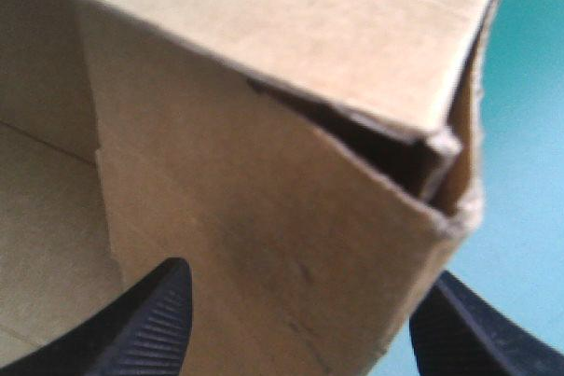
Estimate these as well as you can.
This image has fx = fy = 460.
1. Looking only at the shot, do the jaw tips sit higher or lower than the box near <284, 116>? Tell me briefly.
In the shot, the jaw tips appear lower than the box near <284, 116>.
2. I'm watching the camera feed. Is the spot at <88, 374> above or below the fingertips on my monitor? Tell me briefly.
The spot at <88, 374> appears below the fingertips in the image.
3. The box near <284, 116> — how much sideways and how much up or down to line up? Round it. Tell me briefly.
Just 0 cm left and 5 cm up.
